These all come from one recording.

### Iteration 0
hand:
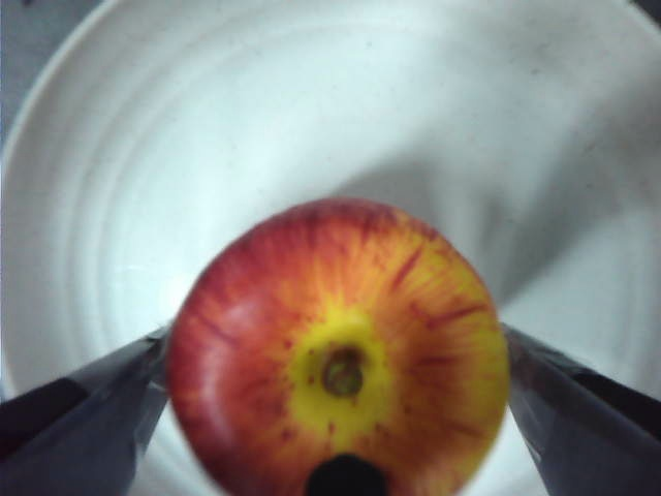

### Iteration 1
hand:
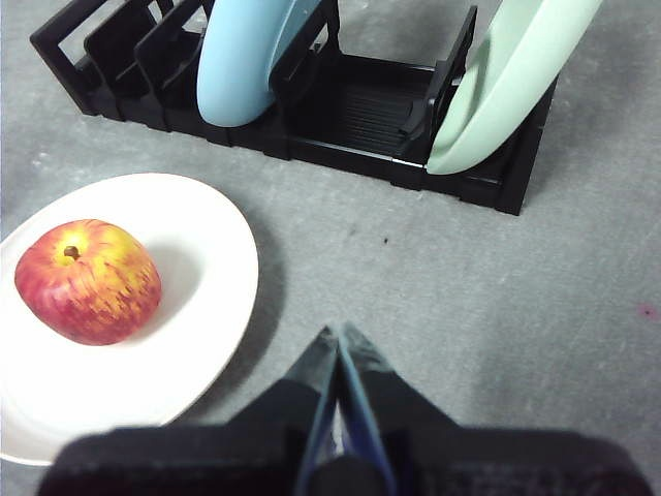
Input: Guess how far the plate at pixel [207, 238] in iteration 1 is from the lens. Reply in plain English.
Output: Relative to the camera, the plate at pixel [207, 238] in iteration 1 sits at a depth of 32.7 centimetres.
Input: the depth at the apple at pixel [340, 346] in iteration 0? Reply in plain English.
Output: Measured from the camera, the apple at pixel [340, 346] in iteration 0 is 8.1 centimetres away.
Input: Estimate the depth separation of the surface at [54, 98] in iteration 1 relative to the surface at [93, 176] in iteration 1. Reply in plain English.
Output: The additional distance from the camera to the surface at [54, 98] in iteration 1, beyond the surface at [93, 176] in iteration 1, is 6.7 centimetres.
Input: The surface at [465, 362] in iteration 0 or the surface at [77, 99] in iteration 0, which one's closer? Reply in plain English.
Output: Comparing the surface at [77, 99] in iteration 0 with the surface at [465, 362] in iteration 0, the nearer to the camera is the surface at [465, 362] in iteration 0.
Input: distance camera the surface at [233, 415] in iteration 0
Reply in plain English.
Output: The depth of the surface at [233, 415] in iteration 0 is 8.1 centimetres.
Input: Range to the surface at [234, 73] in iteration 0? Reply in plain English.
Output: The estimated depth of the surface at [234, 73] in iteration 0 from the camera is 13.7 centimetres.
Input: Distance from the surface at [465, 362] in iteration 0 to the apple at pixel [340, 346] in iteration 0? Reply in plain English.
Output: The distance of the apple at pixel [340, 346] in iteration 0 from the surface at [465, 362] in iteration 0 is about 2.1 centimetres.
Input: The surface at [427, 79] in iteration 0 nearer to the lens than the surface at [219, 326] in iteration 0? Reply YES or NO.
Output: NO
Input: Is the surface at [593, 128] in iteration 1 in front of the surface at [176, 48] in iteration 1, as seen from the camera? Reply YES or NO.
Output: YES
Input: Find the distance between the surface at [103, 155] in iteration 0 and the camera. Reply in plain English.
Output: The depth of the surface at [103, 155] in iteration 0 is 13.3 centimetres.
